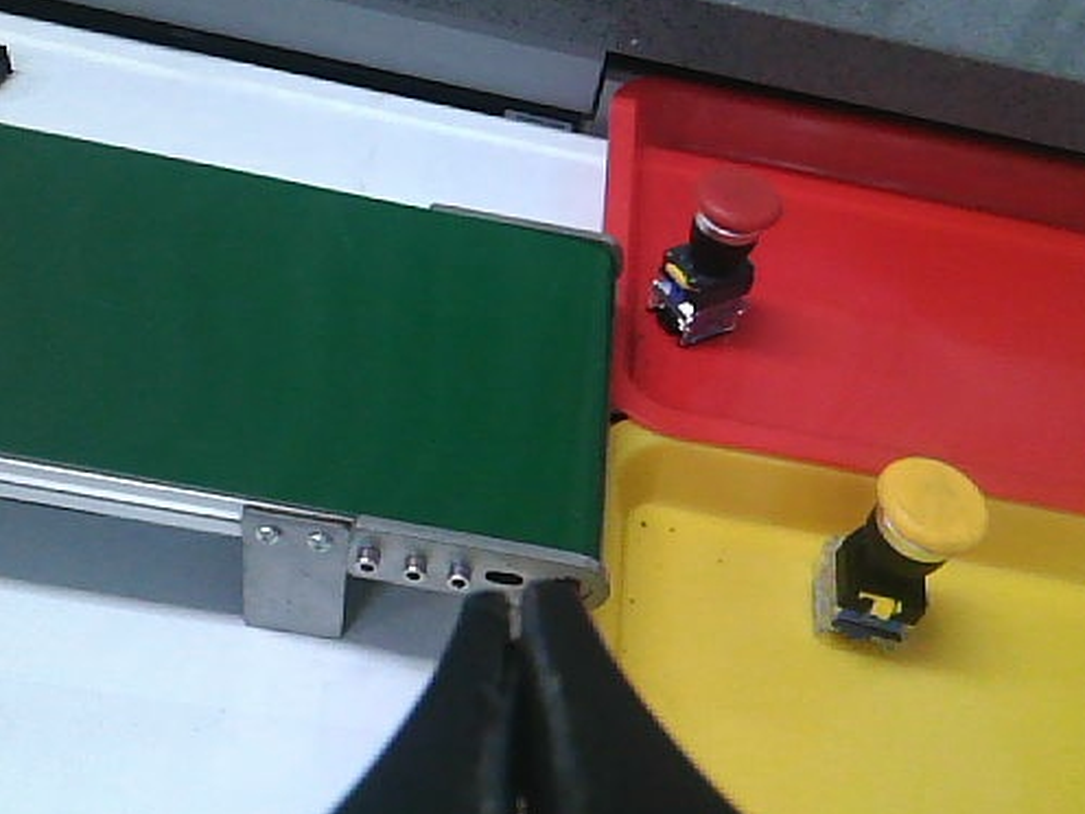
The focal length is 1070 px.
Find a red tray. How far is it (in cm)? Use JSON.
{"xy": [1000, 311], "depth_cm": 55.0}
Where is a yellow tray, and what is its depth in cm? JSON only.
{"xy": [1011, 771], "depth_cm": 38.1}
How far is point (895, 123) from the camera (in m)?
0.581
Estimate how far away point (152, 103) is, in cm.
55.4
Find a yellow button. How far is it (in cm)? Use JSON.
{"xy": [932, 515], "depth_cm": 35.5}
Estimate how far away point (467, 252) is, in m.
0.414
